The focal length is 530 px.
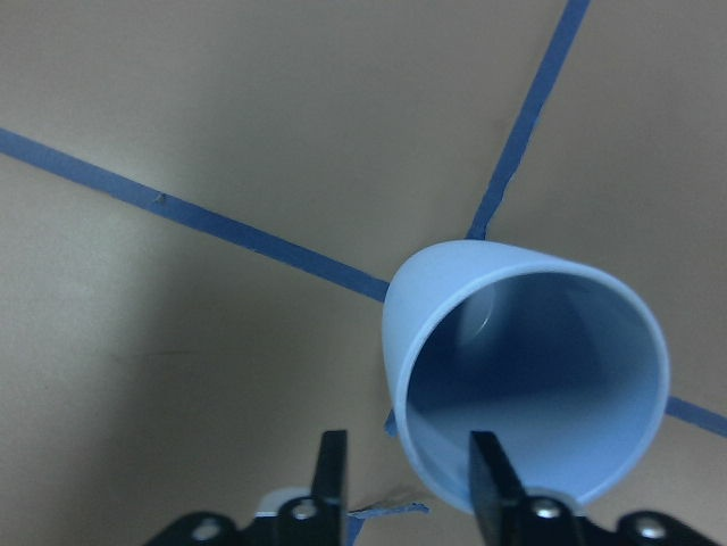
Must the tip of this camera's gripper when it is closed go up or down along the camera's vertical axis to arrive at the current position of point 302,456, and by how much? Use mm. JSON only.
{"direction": "down", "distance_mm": 31}

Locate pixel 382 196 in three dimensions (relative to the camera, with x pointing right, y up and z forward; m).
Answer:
(0.006, 0.035, 0.244)

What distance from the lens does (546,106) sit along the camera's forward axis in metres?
0.247

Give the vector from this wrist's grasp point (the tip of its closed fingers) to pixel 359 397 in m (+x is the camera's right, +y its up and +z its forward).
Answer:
(-0.016, -0.002, 0.093)

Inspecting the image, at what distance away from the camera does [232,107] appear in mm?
232

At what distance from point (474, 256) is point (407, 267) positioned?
4.8 cm

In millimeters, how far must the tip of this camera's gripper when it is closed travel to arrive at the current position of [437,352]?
96

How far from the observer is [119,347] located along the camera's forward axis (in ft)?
0.784

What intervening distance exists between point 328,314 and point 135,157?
0.110 m

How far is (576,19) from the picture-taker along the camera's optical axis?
0.799ft

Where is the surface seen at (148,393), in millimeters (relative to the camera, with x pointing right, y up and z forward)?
(-102, -56, 243)

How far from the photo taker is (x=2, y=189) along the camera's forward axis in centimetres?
22.6

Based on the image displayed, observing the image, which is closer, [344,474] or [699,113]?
[344,474]

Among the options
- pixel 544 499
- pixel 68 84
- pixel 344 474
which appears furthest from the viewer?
pixel 68 84

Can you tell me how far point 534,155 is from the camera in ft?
0.818

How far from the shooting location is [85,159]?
228 mm

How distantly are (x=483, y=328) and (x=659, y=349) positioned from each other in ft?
0.317

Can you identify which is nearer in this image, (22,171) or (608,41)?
(22,171)

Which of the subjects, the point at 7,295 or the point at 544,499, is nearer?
the point at 544,499

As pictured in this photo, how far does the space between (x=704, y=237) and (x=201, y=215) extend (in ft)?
0.807

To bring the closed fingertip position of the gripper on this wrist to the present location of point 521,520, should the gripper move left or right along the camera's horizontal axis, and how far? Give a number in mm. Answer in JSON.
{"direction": "right", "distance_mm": 20}

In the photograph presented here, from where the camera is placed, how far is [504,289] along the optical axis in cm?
24.4

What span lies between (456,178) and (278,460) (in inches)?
6.26

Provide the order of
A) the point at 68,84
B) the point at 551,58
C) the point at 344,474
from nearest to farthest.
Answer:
the point at 344,474 → the point at 68,84 → the point at 551,58

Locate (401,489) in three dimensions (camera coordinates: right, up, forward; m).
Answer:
(0.016, -0.108, 0.262)

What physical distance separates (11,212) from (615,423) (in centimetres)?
25.3

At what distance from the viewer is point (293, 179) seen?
0.239 meters
